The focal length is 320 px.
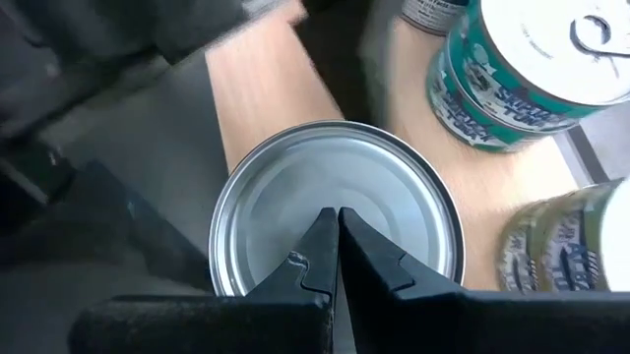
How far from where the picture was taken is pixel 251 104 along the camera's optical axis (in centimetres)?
24.9

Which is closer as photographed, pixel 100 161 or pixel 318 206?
pixel 318 206

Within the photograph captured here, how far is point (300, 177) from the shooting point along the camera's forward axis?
0.402 ft

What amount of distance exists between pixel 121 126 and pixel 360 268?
0.824 feet

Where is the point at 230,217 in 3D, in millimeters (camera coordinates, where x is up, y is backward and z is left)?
(-15, -118, 31)

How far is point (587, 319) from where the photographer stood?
1.38 inches

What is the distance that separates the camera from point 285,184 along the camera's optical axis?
12.2cm

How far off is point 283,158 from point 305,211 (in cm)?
2.2

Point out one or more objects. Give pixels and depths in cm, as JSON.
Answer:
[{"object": "silver-topped tin", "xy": [286, 198], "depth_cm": 12.2}]

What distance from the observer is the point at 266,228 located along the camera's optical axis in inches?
4.71

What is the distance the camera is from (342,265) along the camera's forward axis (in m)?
0.10

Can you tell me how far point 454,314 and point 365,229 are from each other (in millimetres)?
53

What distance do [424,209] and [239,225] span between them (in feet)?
0.22

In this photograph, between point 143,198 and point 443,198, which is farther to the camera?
point 143,198

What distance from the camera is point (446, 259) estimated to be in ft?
0.37

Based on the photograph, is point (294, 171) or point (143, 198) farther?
point (143, 198)

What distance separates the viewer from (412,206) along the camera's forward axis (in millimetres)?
118

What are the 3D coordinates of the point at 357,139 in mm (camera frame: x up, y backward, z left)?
(14, -122, -17)
